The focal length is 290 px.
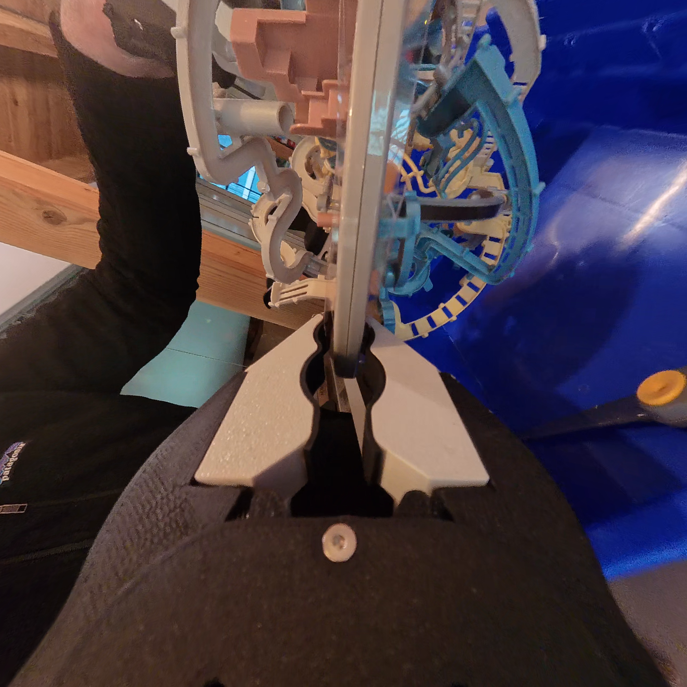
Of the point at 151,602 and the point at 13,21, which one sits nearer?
the point at 151,602

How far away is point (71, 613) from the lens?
4.5 centimetres

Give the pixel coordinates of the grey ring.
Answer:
(366, 149)

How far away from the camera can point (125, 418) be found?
34.4cm

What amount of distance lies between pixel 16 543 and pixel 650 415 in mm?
431

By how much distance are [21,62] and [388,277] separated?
4687 mm

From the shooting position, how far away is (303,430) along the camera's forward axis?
0.07 metres

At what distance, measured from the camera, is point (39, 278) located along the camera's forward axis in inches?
88.57

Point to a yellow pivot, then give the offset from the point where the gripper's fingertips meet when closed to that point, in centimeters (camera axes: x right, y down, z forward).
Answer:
[661, 388], offset (12.7, 3.3, -3.7)

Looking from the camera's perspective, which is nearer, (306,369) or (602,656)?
(602,656)

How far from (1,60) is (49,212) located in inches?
138.67

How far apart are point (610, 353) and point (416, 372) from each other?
0.14 meters

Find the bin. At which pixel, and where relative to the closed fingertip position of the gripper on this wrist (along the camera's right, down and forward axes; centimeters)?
(594, 260), offset (15.9, -3.8, 3.0)

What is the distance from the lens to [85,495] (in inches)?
10.70

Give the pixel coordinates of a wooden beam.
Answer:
[37,215]

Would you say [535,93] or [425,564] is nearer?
[425,564]

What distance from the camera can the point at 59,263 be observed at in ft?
8.07

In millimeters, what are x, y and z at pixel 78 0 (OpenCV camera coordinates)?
(-159, -206, 173)

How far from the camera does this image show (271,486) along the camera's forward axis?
65 millimetres

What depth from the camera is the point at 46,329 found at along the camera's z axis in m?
0.35

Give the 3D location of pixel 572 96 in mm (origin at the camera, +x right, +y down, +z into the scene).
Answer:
(156, -169, 197)
